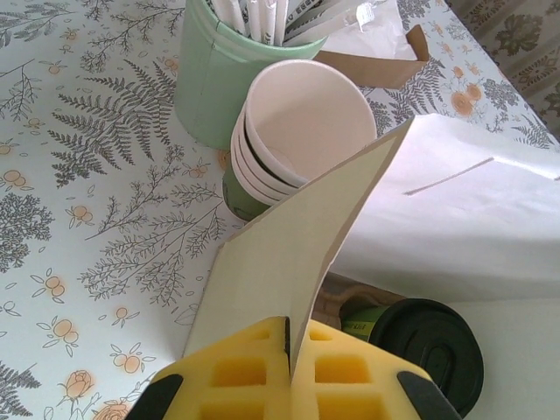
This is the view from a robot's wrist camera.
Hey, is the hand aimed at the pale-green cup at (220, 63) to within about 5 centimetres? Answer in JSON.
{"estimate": false}

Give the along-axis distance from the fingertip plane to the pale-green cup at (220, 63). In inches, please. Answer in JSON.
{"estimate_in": 7.4}

